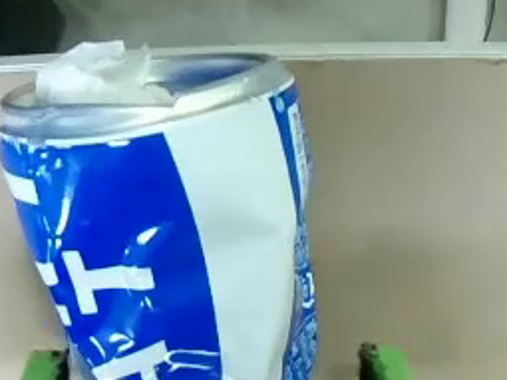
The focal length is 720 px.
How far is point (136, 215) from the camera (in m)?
0.107
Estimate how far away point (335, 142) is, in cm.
15.3
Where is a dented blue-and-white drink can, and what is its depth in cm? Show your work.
Pixel: (168, 343)
Endpoints: (63, 333), (318, 320)
Apparent size = sqrt((318 - 63)^2 + (333 - 320)^2) = 255 px
Actual size: about 4.4 cm
Depth = focal length * actual size / apparent size = 720 * 4.4 / 255 = 12.4 cm
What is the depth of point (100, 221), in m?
0.108
